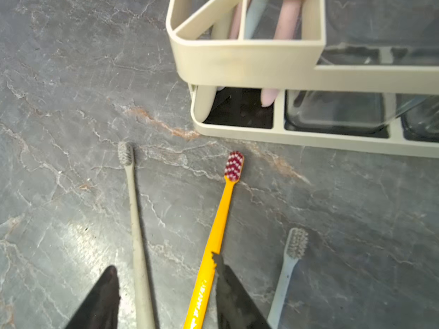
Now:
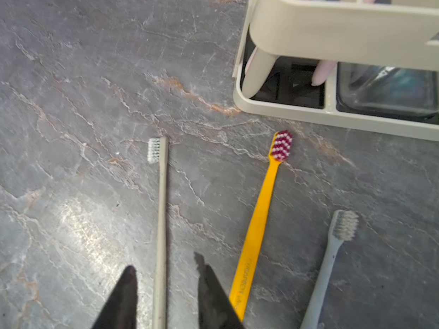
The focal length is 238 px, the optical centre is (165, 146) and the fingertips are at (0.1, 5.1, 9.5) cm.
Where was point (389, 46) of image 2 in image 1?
[284, 73]
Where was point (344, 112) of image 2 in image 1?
[292, 131]
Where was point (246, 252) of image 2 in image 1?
[201, 273]
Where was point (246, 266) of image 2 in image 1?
[201, 289]
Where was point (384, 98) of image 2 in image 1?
[329, 115]
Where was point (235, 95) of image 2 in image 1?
[192, 119]
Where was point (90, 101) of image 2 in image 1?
[66, 132]
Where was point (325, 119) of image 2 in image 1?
[276, 138]
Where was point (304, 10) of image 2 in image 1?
[197, 49]
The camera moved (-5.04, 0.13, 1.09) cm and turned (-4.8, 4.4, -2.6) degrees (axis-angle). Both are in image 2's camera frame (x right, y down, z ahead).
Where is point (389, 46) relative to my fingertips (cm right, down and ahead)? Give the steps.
In image 1: (284, 73)
Lens distortion: small
With the camera's turn undone = (284, 73) rotated by (4.8, -4.4, 2.6) degrees = (268, 59)
Parallax in x = 268 - 389 = -121 px
Pixels from centre = 268 - 165 = 103 px
Depth = (focal length · move right - pixels from centre · move ahead) / parallax = (238 · (-5.04) - 103 · 1.09) / (-121) = (-1199.52 - 112.27) / (-121) = -1311.79 / (-121) = 10.8 cm
Right of the camera ≈ 10.2 cm
Down from the camera ≈ -4.2 cm
Offset = (right, down, depth) - fingertips = (10.2, -4.2, 10.8) - (0.1, 5.1, 9.5) = (10.1, -9.3, 1.3) cm
Between the fingers? no
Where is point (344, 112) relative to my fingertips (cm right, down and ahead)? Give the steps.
In image 1: (292, 131)
Lens distortion: small
With the camera's turn undone = (292, 131) rotated by (4.8, -4.4, 2.6) degrees = (271, 117)
Parallax in x = 271 - 344 = -73 px
Pixels from centre = 271 - 165 = 106 px
Depth = (focal length · move right - pixels from centre · move ahead) / parallax = (238 · (-5.04) - 106 · 1.09) / (-73) = (-1199.52 - 115.54) / (-73) = -1315.06 / (-73) = 18.0 cm
Right of the camera ≈ 13.6 cm
Down from the camera ≈ -2.4 cm
Offset = (right, down, depth) - fingertips = (13.6, -2.4, 18.0) - (0.1, 5.1, 9.5) = (13.5, -7.5, 8.5) cm
Between the fingers? no
